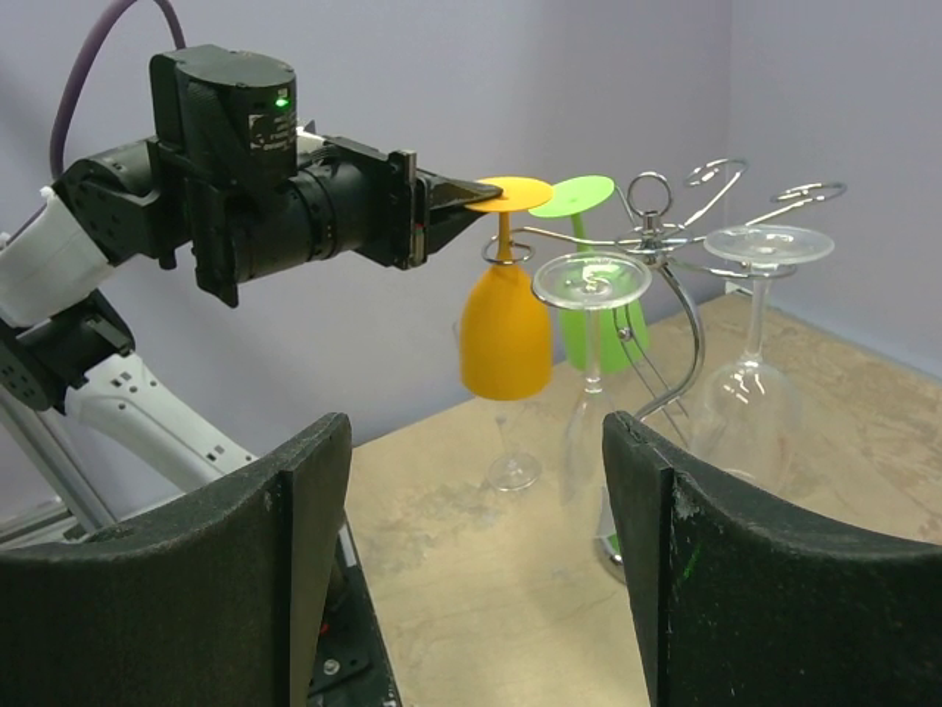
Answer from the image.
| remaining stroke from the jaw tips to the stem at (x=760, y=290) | 16 cm |
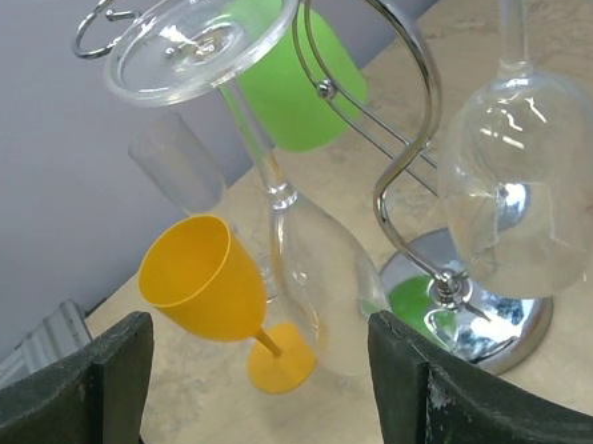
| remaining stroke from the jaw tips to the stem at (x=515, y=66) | 10 cm |
